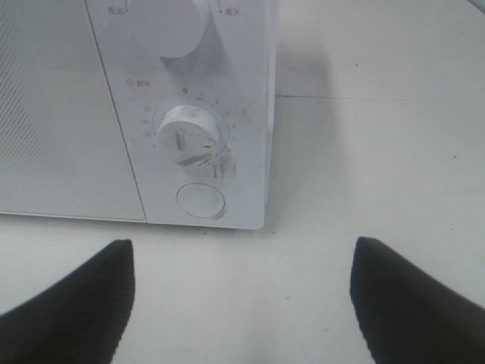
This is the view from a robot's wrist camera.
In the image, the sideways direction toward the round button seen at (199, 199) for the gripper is left.
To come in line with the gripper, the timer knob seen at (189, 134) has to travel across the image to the right.
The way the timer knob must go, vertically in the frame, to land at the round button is down.
